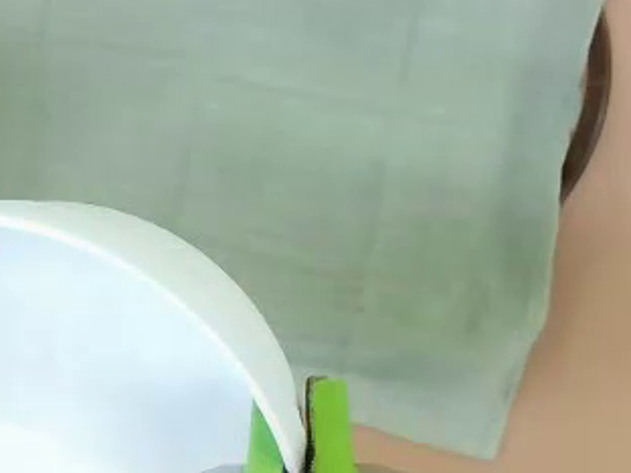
Along the viewing direction, how far away is pixel <395, 350>? Measure in cm. Roughly is fine. -> roughly 40 cm
How much distance separates the camera from pixel <379, 87>? Measure in cm. Roughly is fine. -> roughly 39 cm
Which is the more faraway one, pixel <464, 340> or pixel <172, 445>? -> pixel <464, 340>
how far away is pixel <621, 11> from the camera in this shot
Measure in cm. Roughly is fine. -> roughly 37 cm
Can you tell how far pixel <164, 27> is from the camera? Measure in cm. Roughly is fine. -> roughly 40 cm
Distance of pixel <288, 83> from the lens? Measure in cm. Roughly is fine. -> roughly 40 cm
